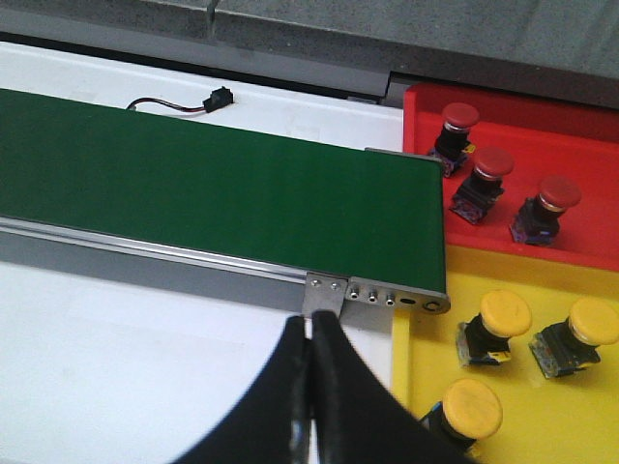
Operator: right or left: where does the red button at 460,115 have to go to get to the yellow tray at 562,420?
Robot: right
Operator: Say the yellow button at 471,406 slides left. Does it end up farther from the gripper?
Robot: no
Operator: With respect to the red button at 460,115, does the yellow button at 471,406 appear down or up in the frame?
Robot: down
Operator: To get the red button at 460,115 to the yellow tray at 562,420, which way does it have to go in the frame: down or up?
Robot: down
